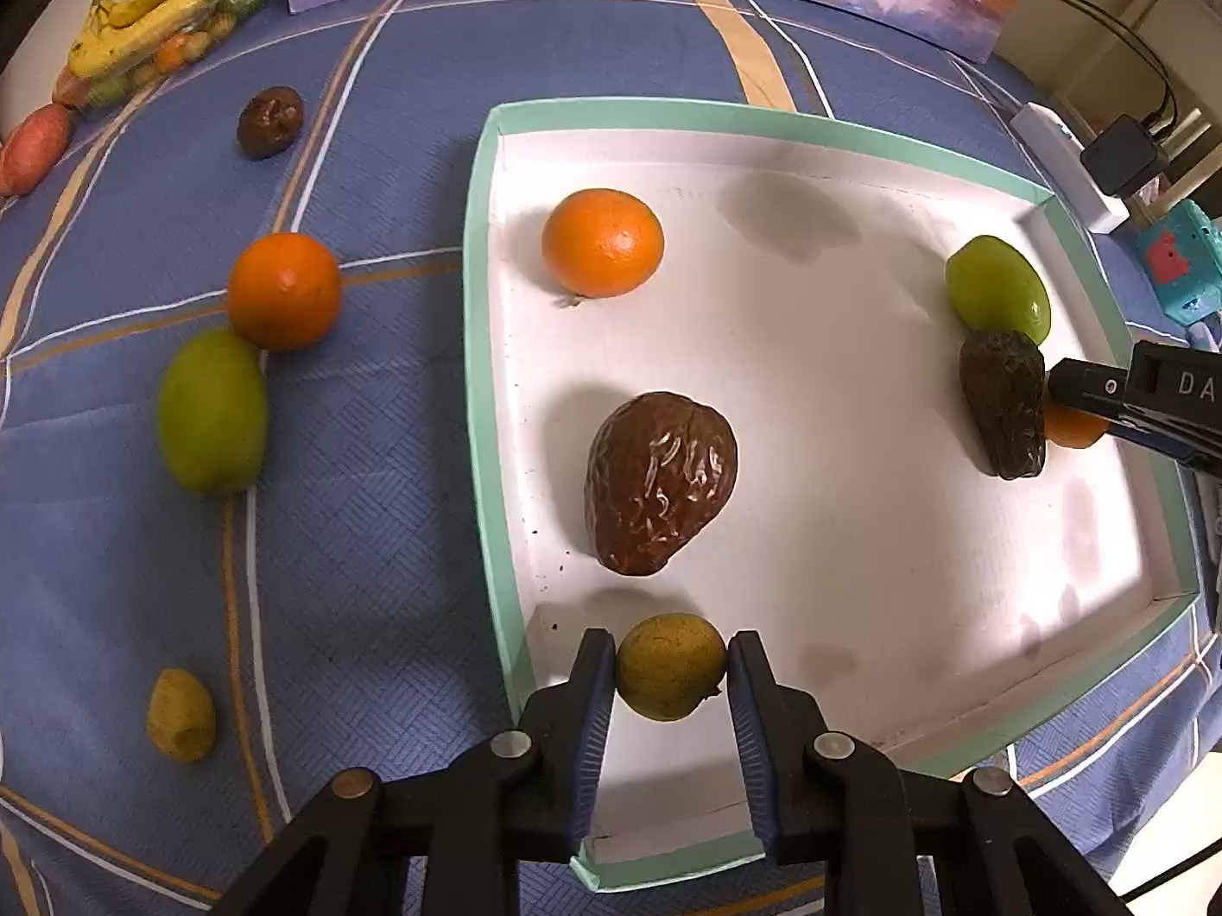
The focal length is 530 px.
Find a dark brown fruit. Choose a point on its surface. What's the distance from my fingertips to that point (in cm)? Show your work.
Where the fingertips would meet: pixel (663, 642), depth ≈ 13.1 cm
Dark brown fruit: pixel (663, 460), depth ≈ 11.4 cm
Ahead = object depth - fingertip depth = 11.4 - 13.1 = -1.7 cm
Right of the fingertips ≈ 0.0 cm
Down from the fingertips ≈ -4.4 cm
Distance = √(ahead² + right² + down²) = √((-1.7)² + 0.0² + (-4.4)²) = 4.7 cm
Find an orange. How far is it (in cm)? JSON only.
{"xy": [284, 281], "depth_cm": 10.6}
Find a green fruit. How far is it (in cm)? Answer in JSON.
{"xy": [994, 285], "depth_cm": 15.4}
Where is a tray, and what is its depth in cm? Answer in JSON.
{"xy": [941, 604], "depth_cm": 15.0}
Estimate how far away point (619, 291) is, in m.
0.14
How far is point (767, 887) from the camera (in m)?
0.12
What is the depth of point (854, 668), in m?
0.14
